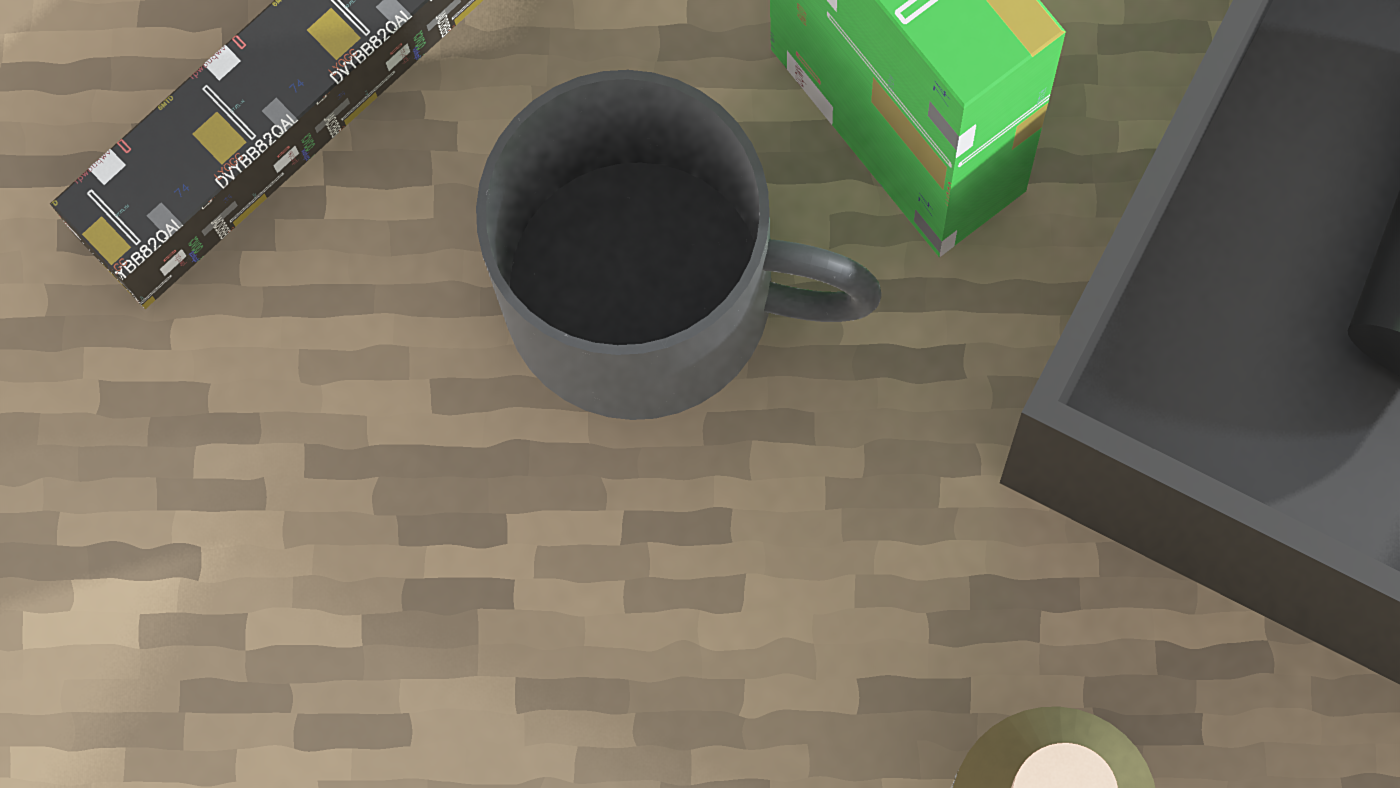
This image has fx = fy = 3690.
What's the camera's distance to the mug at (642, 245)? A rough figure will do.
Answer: 1.2 metres
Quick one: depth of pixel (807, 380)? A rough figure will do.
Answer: 1.2 metres
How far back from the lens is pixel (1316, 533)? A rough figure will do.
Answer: 1.1 metres
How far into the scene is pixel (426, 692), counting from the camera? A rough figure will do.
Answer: 1.2 metres
